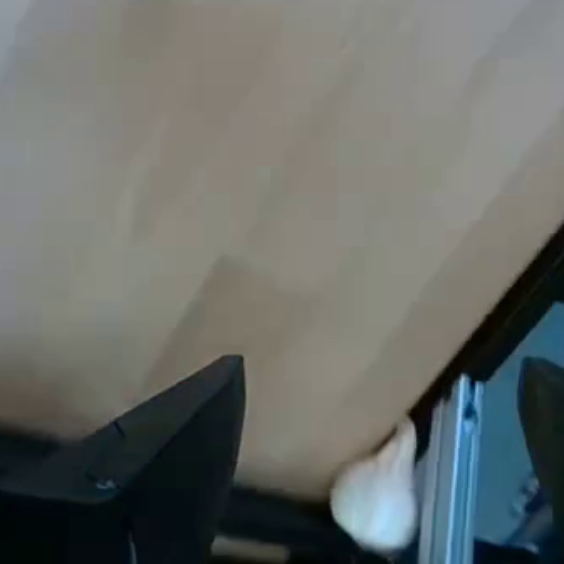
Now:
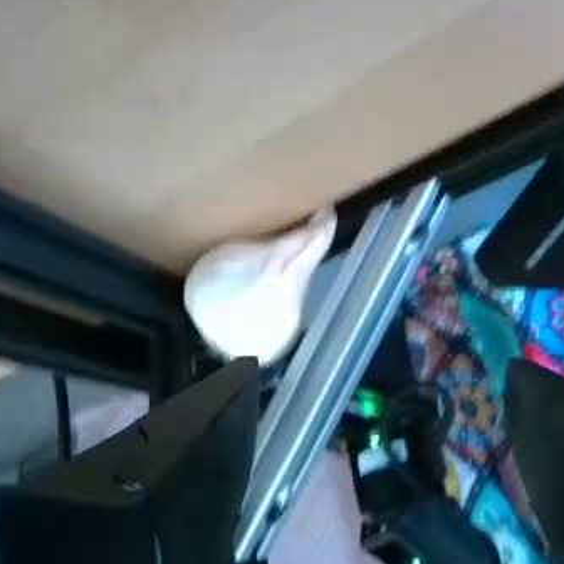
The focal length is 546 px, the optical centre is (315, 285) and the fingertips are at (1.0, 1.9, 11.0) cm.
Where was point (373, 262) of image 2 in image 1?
[447, 444]
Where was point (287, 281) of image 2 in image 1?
[395, 476]
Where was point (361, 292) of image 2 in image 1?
[447, 467]
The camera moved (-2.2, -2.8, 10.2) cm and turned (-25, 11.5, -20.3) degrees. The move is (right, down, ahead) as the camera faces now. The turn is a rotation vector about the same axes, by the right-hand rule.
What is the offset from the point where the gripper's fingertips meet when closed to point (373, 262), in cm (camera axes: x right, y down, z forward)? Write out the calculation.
In image 1: (447, 444)
Lens distortion: small
Without the rotation = (447, 444) rotated by (25, -11.5, 20.3) degrees = (314, 219)
Shift in x = 314 − 373 = -59 px
Pixels from centre = 314 − 315 = -1 px
Depth = (focal length × move right − pixels from centre × move ahead) / shift = (546 × (-2.2) − (-1) × 10.2) / (-59) = (-1201.2 − (-10.2)) / (-59) = -1191 / (-59) = 20.2 cm
Right of the camera = (x − centre x) × depth / focal length = (373 − 315) × 20.2 / 546 = 2.1 cm
Down from the camera = (y − centre y) × depth / focal length = (262 − 285) × 20.2 / 546 = -0.9 cm
Offset = (right, down, depth) − fingertips = (2.1, -0.9, 20.2) − (1.0, 1.9, 11.0) = (1.1, -2.8, 9.2) cm
Between the fingers? no
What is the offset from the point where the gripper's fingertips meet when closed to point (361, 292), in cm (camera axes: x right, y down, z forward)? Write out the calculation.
In image 1: (447, 467)
Lens distortion: small
Without the rotation = (447, 467) rotated by (25, -11.5, 20.3) degrees = (306, 238)
Shift in x = 306 − 361 = -55 px
Pixels from centre = 306 − 315 = -9 px
Depth = (focal length × move right − pixels from centre × move ahead) / shift = (546 × (-2.2) − (-9) × 10.2) / (-55) = (-1201.2 − (-91.8)) / (-55) = -1109.4 / (-55) = 20.2 cm
Right of the camera = (x − centre x) × depth / focal length = (361 − 315) × 20.2 / 546 = 1.7 cm
Down from the camera = (y − centre y) × depth / focal length = (292 − 285) × 20.2 / 546 = 0.3 cm
Offset = (right, down, depth) − fingertips = (1.7, 0.3, 20.2) − (1.0, 1.9, 11.0) = (0.7, -1.6, 9.2) cm
Between the fingers? no
